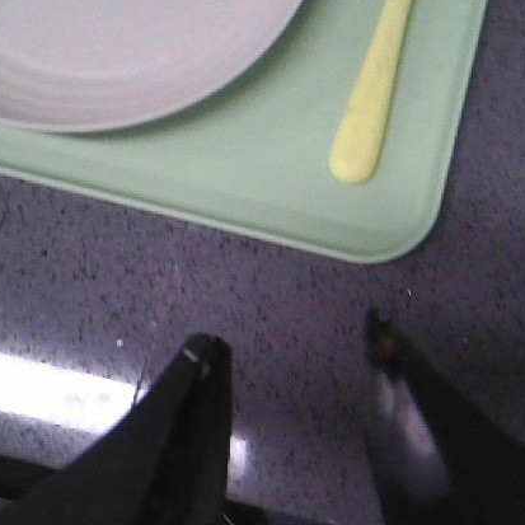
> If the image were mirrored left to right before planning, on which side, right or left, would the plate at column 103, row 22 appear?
Right.
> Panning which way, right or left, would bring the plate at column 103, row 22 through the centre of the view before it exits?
Left.
